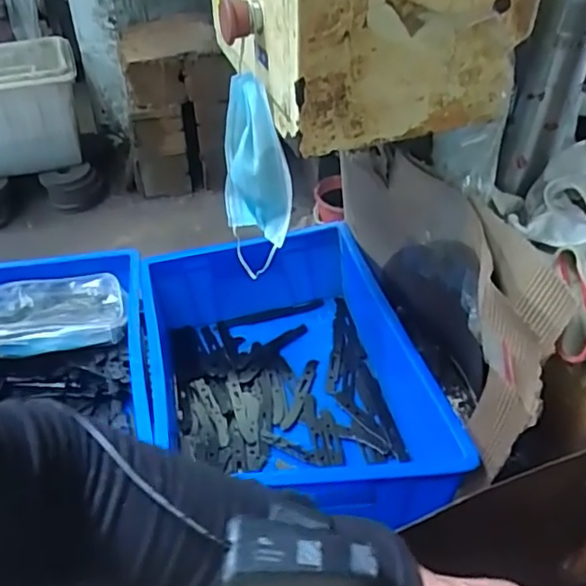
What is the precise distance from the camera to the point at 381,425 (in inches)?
29.81

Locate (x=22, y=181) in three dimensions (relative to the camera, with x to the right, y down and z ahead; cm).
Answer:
(-99.5, -41.0, 212.7)

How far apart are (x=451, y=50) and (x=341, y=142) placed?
111 millimetres

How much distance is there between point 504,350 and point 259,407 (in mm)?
355

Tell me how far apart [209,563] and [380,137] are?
35.6 centimetres

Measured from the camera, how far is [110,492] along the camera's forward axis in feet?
0.98

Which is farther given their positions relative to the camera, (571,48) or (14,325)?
(14,325)

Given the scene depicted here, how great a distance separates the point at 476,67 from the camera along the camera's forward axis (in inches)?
19.54

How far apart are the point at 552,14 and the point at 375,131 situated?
8.19 inches

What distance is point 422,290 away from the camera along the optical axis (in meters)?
0.73

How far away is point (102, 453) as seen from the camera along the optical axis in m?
0.31

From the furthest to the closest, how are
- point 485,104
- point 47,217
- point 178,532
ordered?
point 47,217 > point 485,104 > point 178,532

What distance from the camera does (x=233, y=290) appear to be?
895 mm

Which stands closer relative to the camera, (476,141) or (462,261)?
(476,141)

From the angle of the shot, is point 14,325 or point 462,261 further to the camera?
point 14,325

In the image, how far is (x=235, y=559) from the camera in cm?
28.8

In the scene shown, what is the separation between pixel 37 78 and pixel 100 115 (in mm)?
562

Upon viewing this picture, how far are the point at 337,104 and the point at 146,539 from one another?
1.111 feet

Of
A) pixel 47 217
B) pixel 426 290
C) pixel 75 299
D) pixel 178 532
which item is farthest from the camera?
pixel 47 217

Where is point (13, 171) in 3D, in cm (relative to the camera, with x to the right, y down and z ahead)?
(-101.1, -43.9, 208.9)

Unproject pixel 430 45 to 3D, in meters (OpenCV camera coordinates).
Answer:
(0.107, -0.194, 0.468)

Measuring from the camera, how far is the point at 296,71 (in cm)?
45.8

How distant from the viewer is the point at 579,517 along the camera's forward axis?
1.772 ft
